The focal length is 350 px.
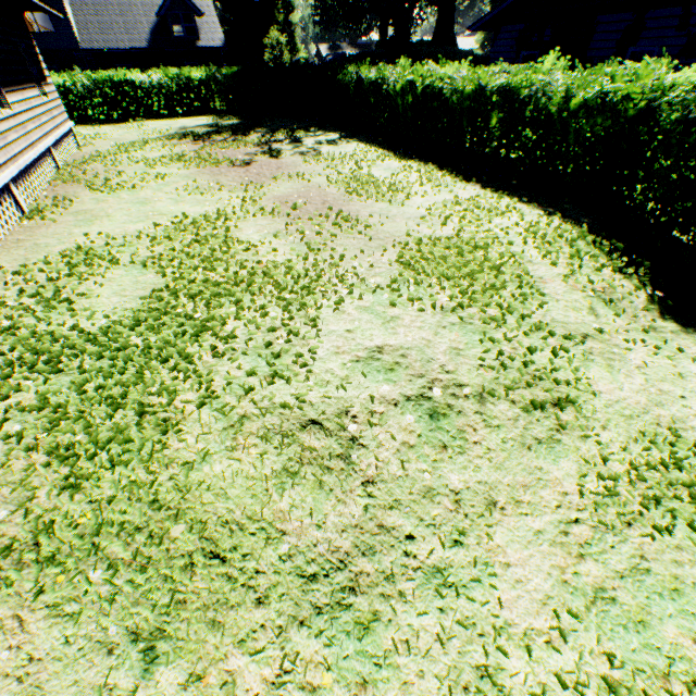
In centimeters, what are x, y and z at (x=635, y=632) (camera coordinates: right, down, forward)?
(222, 220, 269)

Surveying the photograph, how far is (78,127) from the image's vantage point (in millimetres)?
19391

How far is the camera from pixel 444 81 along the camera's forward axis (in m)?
11.2

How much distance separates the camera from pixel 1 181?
24.5 feet

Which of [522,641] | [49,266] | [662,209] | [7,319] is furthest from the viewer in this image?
[662,209]

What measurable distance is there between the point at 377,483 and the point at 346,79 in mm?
18507

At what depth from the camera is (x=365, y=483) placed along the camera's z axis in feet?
10.7

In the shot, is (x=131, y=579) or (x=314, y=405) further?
(x=314, y=405)

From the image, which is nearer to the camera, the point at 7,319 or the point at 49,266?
the point at 7,319

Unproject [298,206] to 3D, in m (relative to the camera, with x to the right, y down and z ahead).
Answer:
(-1.11, -3.19, 7.83)

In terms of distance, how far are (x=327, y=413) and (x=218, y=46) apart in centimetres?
3711

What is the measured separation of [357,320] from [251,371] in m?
1.55

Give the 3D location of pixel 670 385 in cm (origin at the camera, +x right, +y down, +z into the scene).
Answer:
(415, 48, 448)

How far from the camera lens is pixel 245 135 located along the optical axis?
16.2 m

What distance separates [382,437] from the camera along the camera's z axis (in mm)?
3510

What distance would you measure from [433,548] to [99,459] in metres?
3.04

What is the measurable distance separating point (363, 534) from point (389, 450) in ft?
2.58

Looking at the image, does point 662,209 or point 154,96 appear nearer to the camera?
point 662,209

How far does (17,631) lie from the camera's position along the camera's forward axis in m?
2.44

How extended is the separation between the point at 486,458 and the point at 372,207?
6.12 metres

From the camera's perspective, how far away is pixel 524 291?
17.1 ft

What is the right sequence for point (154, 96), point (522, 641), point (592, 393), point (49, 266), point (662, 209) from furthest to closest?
point (154, 96), point (662, 209), point (49, 266), point (592, 393), point (522, 641)

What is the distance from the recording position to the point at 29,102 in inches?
428
